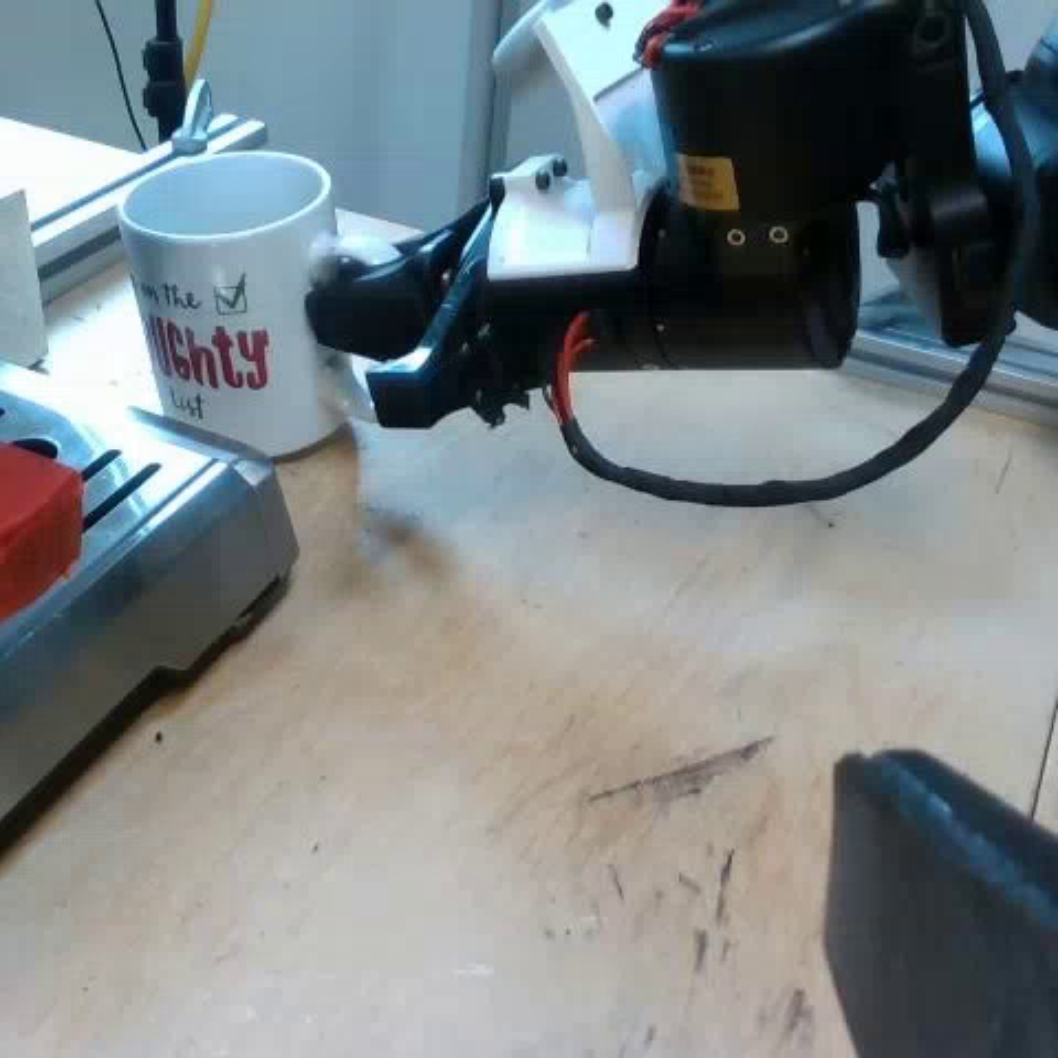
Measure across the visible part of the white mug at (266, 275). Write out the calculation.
Real size ~ 11.9 cm
Edge pixels: (237, 152), (307, 446)
Size in the image = sqrt((307 - 237)**2 + (446 - 152)**2) = 302 px
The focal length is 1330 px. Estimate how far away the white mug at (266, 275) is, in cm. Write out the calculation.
Depth = focal length * real size / size in the image = 1330 * 11.9 / 302 = 52.4 cm
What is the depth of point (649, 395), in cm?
58.6
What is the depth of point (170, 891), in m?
0.36
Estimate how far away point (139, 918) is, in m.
0.36
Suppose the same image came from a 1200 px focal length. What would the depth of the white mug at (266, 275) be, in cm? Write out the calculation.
Depth = focal length * real size / size in the image = 1200 * 11.9 / 302 = 47.3 cm
